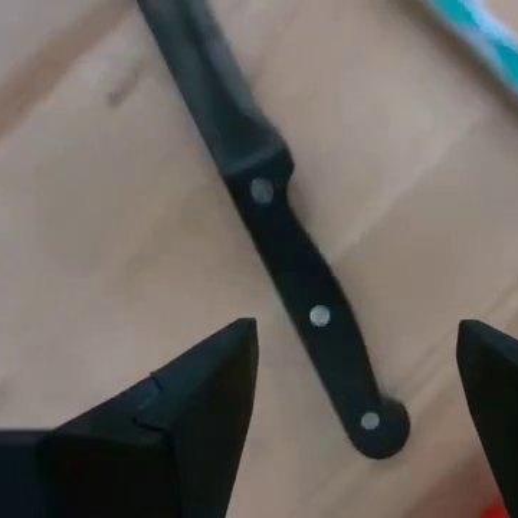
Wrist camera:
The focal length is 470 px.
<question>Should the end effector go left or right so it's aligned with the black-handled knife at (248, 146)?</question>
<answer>left</answer>
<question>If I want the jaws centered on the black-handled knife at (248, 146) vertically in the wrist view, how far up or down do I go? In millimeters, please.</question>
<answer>up by 42 millimetres</answer>
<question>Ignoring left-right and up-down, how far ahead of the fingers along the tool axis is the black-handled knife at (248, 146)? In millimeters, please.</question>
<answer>35 millimetres</answer>
